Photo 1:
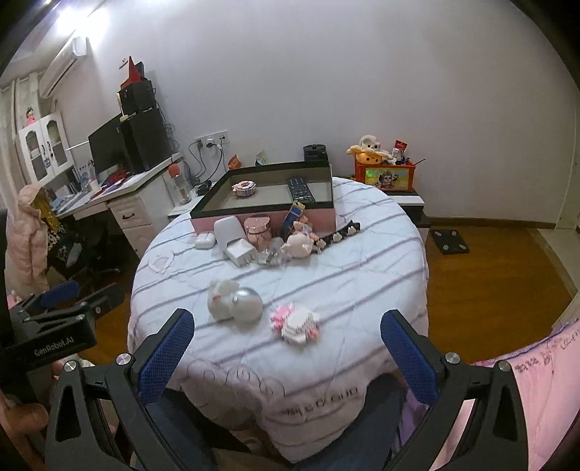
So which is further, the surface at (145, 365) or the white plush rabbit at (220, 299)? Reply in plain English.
The white plush rabbit at (220, 299), it's more distant.
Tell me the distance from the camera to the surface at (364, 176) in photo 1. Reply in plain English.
About 1.101 m from the camera.
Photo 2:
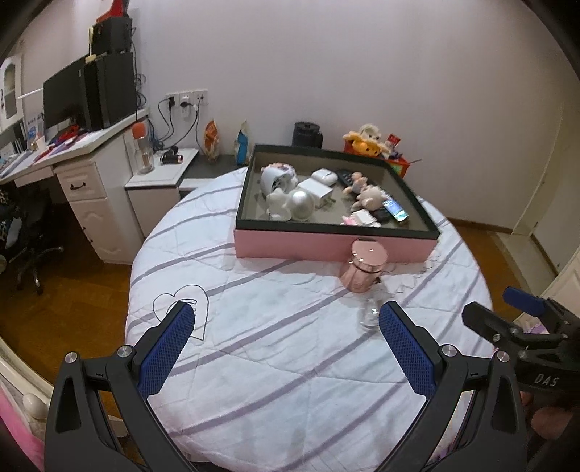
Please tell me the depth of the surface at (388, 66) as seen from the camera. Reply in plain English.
Maybe 0.849 m.
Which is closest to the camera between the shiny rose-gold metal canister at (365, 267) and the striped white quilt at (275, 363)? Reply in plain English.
The nearer one is the striped white quilt.
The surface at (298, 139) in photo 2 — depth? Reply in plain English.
About 1.050 m from the camera.
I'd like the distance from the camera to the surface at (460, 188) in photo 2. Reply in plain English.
Somewhere near 1.394 m.
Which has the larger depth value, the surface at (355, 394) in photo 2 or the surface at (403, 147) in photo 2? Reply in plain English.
The surface at (403, 147) in photo 2 is deeper.
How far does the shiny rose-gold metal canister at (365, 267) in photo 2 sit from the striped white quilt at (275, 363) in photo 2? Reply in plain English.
Estimated: 0.135 m.
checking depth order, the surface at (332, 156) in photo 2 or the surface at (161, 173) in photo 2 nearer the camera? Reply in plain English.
The surface at (332, 156) in photo 2, I think.
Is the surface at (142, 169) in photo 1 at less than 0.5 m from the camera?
No
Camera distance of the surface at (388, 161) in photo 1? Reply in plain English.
Estimated at 1.067 m.
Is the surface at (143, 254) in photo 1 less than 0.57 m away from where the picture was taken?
No
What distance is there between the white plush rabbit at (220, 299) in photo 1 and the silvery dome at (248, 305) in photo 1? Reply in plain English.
Straight line: 0.038 m.
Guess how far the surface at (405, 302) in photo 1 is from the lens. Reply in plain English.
The camera is 0.258 m from the surface at (405, 302) in photo 1.
